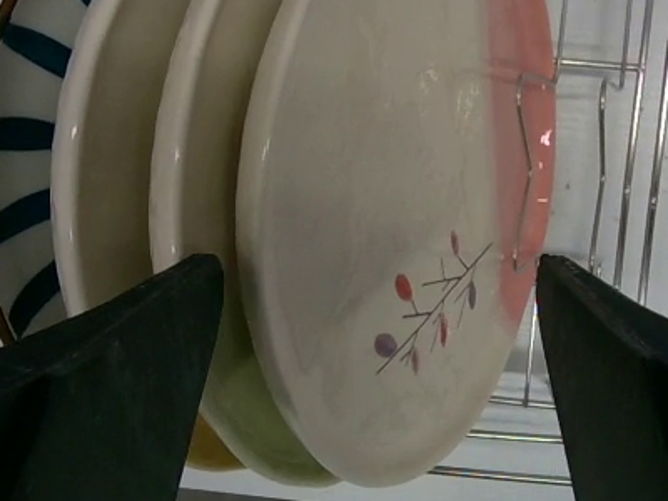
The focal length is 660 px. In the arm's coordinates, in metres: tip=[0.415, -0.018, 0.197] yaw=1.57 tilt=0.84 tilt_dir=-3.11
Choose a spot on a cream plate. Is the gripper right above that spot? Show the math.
Cream plate: pixel (384, 224)
Spot straight below the gripper: (388, 241)
Gap right in the image ~ -0.001 m
Gap up in the image ~ 0.005 m
Image right, in the arm's axes = (cos(yaw), sin(yaw)) = (cos(1.57), sin(1.57)) = (0.001, 1.000)
Image up, in the arm's axes = (-sin(yaw), cos(yaw)) = (-1.000, 0.001)
Move = gap right * image right + gap up * image up = -0.001 * (0.001, 1.000) + 0.005 * (-1.000, 0.001) = (-0.005, -0.001) m
Goal = tip + move = (0.415, -0.018) + (-0.005, -0.001) = (0.410, -0.019) m
Length of the move = sqrt((-0.005)**2 + (-0.001)**2) = 0.005 m
Lined up (within 0.02 m)? 0.005 < 0.02, so yes
